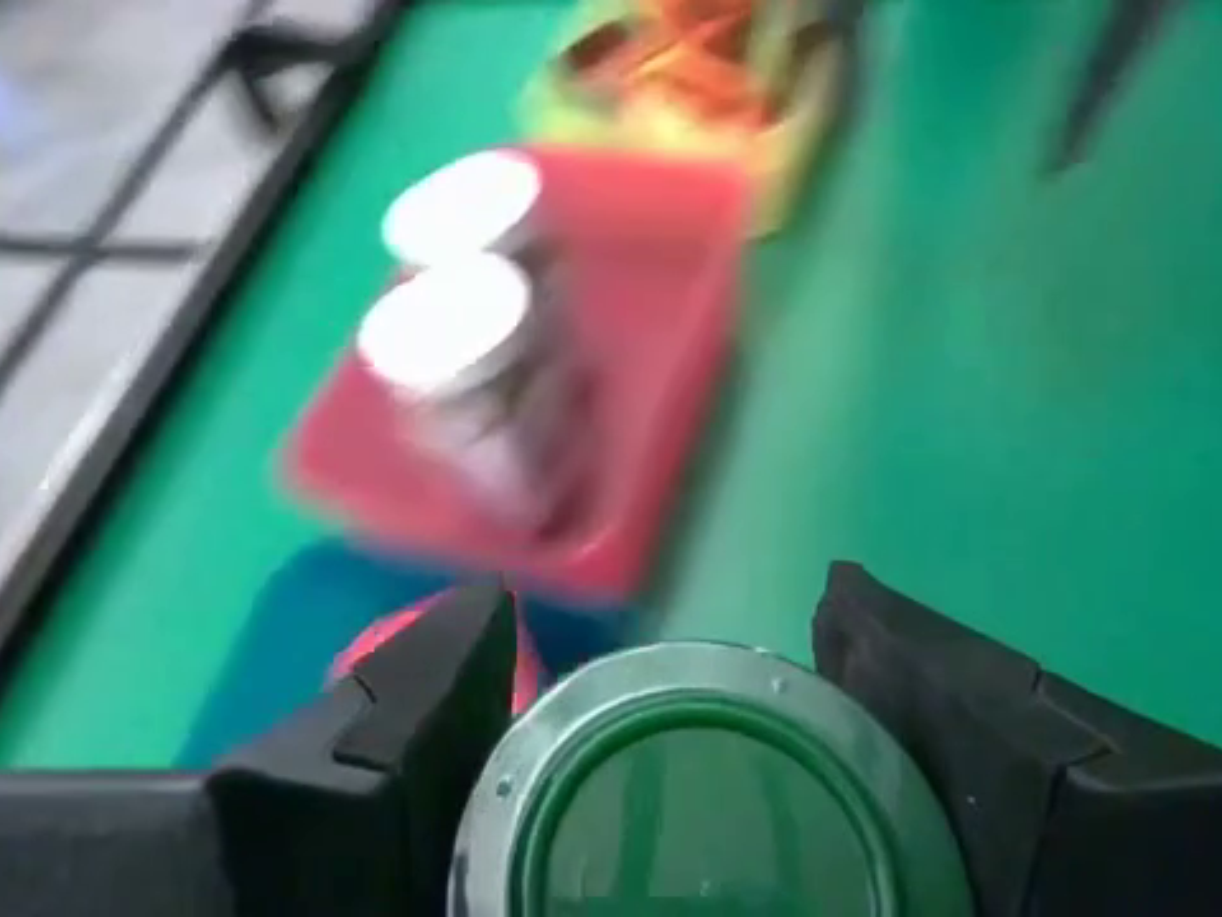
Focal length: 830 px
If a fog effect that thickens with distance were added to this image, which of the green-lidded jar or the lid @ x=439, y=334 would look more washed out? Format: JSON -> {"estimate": "the lid"}
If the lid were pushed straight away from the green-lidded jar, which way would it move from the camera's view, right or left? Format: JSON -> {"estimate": "left"}
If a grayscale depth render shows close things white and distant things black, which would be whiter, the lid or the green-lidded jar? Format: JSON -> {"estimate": "the green-lidded jar"}
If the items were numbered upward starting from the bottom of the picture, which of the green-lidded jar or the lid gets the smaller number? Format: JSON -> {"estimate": "the green-lidded jar"}
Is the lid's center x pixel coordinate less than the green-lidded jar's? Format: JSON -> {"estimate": "yes"}
